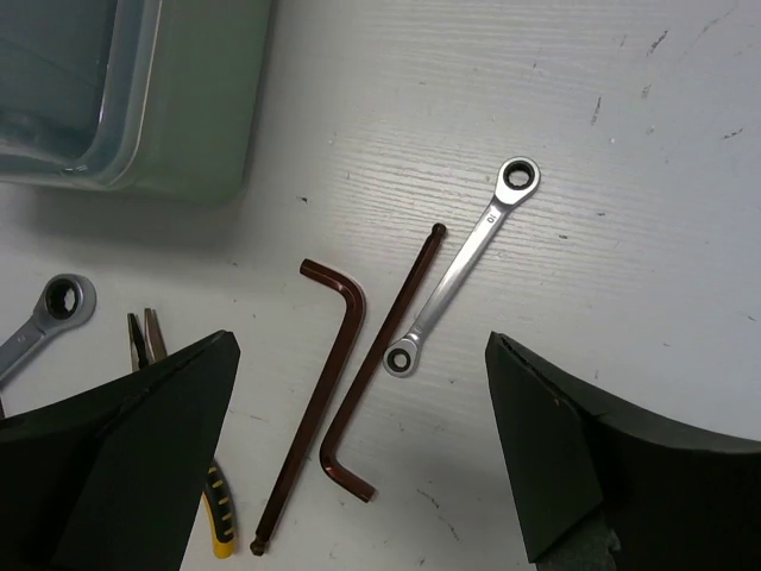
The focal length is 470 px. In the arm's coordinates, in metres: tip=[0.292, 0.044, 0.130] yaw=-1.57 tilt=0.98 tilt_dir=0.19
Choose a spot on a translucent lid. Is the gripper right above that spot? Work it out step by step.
Translucent lid: pixel (49, 142)
Spot straight below the gripper: (423, 335)
Offset right in the picture ~ -0.122 m
Offset up in the picture ~ 0.073 m
Picture right, in the arm's axes = (cos(yaw), sin(yaw)) = (cos(-1.57), sin(-1.57)) = (0.001, -1.000)
Picture up, in the arm's axes = (-sin(yaw), cos(yaw)) = (1.000, 0.001)
Move = offset right * picture right + offset up * picture up = -0.122 * (0.001, -1.000) + 0.073 * (1.000, 0.001) = (0.073, 0.122) m
Target = tip + move = (0.292, 0.044) + (0.073, 0.122) = (0.365, 0.166) m
Distance to move = sqrt(0.073**2 + 0.122**2) = 0.142 m
Lined up (within 0.02 m)? 0.142 >= 0.02, so no
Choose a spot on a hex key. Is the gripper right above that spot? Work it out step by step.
Hex key: pixel (313, 270)
Spot straight below the gripper: (423, 335)
Offset right in the picture ~ -0.067 m
Offset up in the picture ~ 0.037 m
Picture right, in the arm's axes = (cos(yaw), sin(yaw)) = (cos(-1.57), sin(-1.57)) = (0.001, -1.000)
Picture up, in the arm's axes = (-sin(yaw), cos(yaw)) = (1.000, 0.001)
Move = offset right * picture right + offset up * picture up = -0.067 * (0.001, -1.000) + 0.037 * (1.000, 0.001) = (0.037, 0.067) m
Target = tip + move = (0.292, 0.044) + (0.037, 0.067) = (0.329, 0.111) m
Distance to move = sqrt(0.037**2 + 0.067**2) = 0.077 m
Lined up (within 0.02 m)? 0.077 >= 0.02, so no
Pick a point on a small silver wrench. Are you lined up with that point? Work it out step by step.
Small silver wrench: pixel (519, 177)
Spot straight below the gripper: (423, 335)
Offset right in the picture ~ 0.052 m
Offset up in the picture ~ 0.086 m
Picture right, in the arm's axes = (cos(yaw), sin(yaw)) = (cos(-1.57), sin(-1.57)) = (0.001, -1.000)
Picture up, in the arm's axes = (-sin(yaw), cos(yaw)) = (1.000, 0.001)
Move = offset right * picture right + offset up * picture up = 0.052 * (0.001, -1.000) + 0.086 * (1.000, 0.001) = (0.086, -0.052) m
Target = tip + move = (0.292, 0.044) + (0.086, -0.052) = (0.378, -0.008) m
Distance to move = sqrt(0.086**2 + (-0.052)**2) = 0.100 m
Lined up (within 0.02 m)? 0.100 >= 0.02, so no
